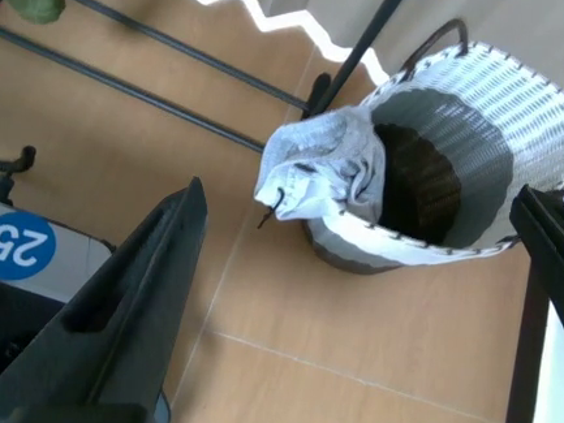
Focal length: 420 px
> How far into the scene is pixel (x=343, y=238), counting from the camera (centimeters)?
Around 68.7cm.
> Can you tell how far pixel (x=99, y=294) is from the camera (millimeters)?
Maybe 120mm.
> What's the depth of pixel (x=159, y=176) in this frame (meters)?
Estimated at 0.912m.
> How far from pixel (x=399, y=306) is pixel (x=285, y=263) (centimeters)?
About 29.7cm.
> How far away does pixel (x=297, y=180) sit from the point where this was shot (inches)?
About 22.6in from the camera.
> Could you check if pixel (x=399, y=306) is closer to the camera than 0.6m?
No.
